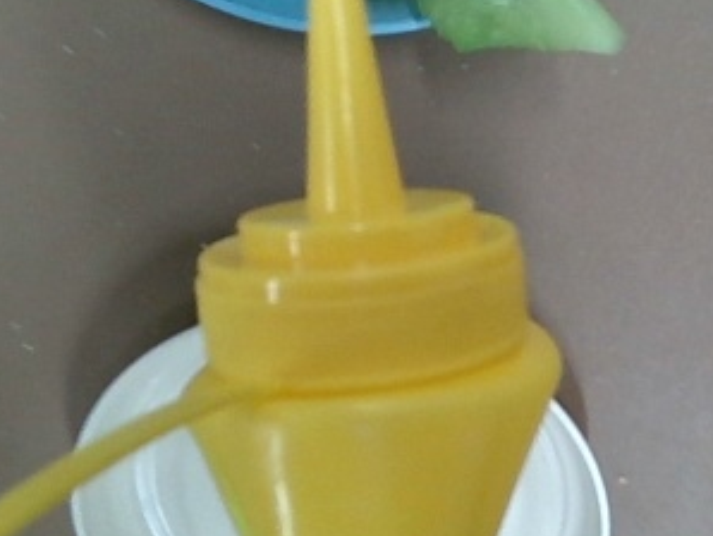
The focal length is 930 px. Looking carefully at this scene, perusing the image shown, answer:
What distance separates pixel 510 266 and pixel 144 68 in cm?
15.8

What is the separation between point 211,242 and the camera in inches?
12.69

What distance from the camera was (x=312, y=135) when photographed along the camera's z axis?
23.0 cm

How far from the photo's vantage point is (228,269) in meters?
0.113

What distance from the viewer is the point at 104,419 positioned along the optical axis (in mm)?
342

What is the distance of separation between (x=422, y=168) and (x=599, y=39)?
9.2 centimetres

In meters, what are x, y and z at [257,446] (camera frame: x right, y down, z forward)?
(-0.011, 0.020, 0.104)

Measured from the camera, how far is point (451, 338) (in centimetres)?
11.4

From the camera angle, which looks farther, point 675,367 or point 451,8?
point 675,367

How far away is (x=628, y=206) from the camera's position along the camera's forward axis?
30.1 centimetres

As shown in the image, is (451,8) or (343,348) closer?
(343,348)

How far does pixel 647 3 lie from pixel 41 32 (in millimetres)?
182

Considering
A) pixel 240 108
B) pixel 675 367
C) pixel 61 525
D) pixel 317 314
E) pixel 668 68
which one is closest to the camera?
pixel 317 314

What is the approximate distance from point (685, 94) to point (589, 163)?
37 millimetres

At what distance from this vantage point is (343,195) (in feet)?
0.390

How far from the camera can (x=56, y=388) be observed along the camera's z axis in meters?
0.358

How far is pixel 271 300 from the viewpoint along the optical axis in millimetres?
107

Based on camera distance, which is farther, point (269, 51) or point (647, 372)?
point (647, 372)

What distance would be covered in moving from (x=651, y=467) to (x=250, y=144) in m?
0.196

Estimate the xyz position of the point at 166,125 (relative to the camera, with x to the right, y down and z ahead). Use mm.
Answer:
(-59, -45, 305)

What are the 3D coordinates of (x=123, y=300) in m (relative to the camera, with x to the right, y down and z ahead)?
(-0.080, 0.012, 0.337)

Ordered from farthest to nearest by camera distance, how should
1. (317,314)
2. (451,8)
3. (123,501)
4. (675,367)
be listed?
(123,501) → (675,367) → (451,8) → (317,314)

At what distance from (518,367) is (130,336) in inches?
8.43
